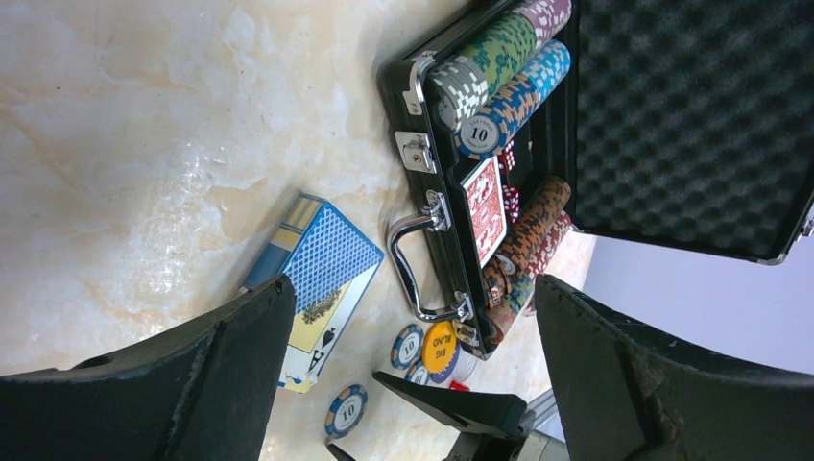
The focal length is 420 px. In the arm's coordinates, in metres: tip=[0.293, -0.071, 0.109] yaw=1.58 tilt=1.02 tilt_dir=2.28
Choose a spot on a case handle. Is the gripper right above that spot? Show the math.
Case handle: at (431, 220)
Spot straight below the gripper: (260, 233)
Gap right in the image ≈ 0.110 m
Gap up in the image ≈ -0.012 m (measured parallel to the ground, though from here the point appears above the landing spot)
Image right, in the arm's axes = (cos(yaw), sin(yaw)) = (cos(1.58), sin(1.58)) = (-0.009, 1.000)
Image up, in the arm's axes = (-sin(yaw), cos(yaw)) = (-1.000, -0.009)
Move = gap right · image right + gap up · image up = 0.110 · (-0.009, 1.000) + (-0.012) · (-1.000, -0.009) = (0.011, 0.110) m
Target = tip + move = (0.293, -0.071) + (0.011, 0.110) = (0.304, 0.039) m
Length of the move = √(0.011² + 0.110²) = 0.111 m
Lined up (within 0.02 m)? 0.111 ≥ 0.02, so no
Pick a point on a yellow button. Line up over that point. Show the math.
Yellow button: at (439, 340)
Spot straight below the gripper: (260, 233)
Gap right in the image ≈ 0.171 m
Gap up in the image ≈ -0.144 m
Image right, in the arm's axes = (cos(yaw), sin(yaw)) = (cos(1.58), sin(1.58)) = (-0.009, 1.000)
Image up, in the arm's axes = (-sin(yaw), cos(yaw)) = (-1.000, -0.009)
Move = gap right · image right + gap up · image up = 0.171 · (-0.009, 1.000) + (-0.144) · (-1.000, -0.009) = (0.142, 0.172) m
Target = tip + move = (0.293, -0.071) + (0.142, 0.172) = (0.435, 0.101) m
Length of the move = √(0.142² + 0.172²) = 0.223 m
Lined up before moving (within 0.02 m)? 0.223 ≥ 0.02, so no
